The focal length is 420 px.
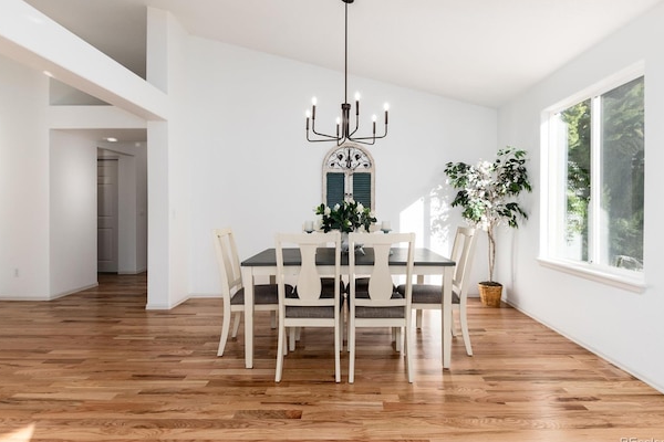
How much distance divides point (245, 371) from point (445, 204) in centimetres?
357

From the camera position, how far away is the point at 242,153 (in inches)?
218

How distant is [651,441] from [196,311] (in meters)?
4.14

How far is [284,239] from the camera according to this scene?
2.74 metres

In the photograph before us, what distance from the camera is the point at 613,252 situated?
3.29 m

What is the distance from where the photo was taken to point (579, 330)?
3564 millimetres

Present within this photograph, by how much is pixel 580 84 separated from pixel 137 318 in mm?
4867

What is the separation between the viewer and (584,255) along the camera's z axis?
373 centimetres

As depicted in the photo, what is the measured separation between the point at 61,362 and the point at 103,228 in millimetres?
5118

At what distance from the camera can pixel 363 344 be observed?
3571 millimetres

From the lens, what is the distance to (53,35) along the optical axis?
10.0 feet

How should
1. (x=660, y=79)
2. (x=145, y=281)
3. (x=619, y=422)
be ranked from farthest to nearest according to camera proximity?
(x=145, y=281)
(x=660, y=79)
(x=619, y=422)

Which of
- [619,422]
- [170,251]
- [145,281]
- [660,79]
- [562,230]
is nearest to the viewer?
[619,422]

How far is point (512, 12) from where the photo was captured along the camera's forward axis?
3.21 m

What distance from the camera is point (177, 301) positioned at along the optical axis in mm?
5115

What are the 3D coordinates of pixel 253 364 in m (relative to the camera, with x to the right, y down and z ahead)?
(-0.58, 1.07, 3.12)

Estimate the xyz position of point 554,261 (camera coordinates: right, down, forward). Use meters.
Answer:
(2.17, 0.39, 4.02)

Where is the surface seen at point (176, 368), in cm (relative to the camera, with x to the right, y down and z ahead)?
(-112, 107, 304)

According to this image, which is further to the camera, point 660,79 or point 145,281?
point 145,281

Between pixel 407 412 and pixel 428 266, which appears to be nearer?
pixel 407 412

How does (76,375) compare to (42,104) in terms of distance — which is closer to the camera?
(76,375)

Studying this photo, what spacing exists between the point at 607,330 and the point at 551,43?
7.85 feet

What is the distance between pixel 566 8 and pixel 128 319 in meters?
4.84
